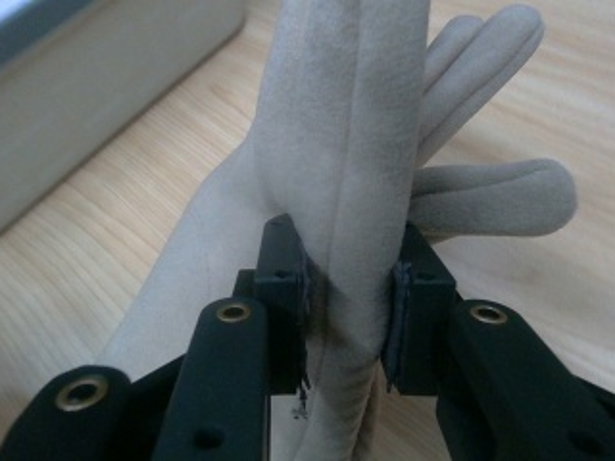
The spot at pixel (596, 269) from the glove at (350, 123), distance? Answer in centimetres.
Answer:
Around 15.2 cm.
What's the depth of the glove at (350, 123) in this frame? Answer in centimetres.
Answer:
Around 7.9 cm.
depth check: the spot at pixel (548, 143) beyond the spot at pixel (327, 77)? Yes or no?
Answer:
Yes.
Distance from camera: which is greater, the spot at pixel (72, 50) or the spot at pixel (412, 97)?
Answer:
The spot at pixel (72, 50).
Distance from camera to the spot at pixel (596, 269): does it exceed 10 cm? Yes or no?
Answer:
Yes.
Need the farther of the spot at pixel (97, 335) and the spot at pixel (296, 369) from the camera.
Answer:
The spot at pixel (97, 335).
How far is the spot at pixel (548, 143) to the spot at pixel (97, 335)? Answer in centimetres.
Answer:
Around 23.8 cm.
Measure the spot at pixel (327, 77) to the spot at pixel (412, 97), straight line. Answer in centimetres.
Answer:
Around 1.6 cm.
